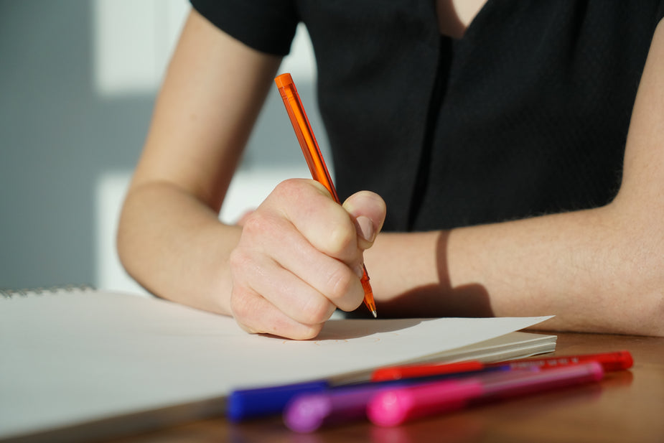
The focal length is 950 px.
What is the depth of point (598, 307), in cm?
68.4
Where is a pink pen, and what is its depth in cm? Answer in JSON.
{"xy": [483, 390], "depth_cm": 42.4}
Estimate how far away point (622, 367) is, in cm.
50.9
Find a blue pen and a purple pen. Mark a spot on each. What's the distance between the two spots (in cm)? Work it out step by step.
Blue pen: pixel (284, 393), depth: about 40.7 cm
Purple pen: pixel (356, 400), depth: about 38.9 cm
Gap in the image plane: about 3.0 cm
Depth gap = 40.7 - 38.9 = 1.8 cm
Total distance = sqrt(gap in the image plane^2 + depth gap^2) = sqrt(3.0^2 + 1.8^2) = 3.5 cm
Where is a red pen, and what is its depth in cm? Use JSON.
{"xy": [474, 365], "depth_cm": 45.8}
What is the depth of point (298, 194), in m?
0.577
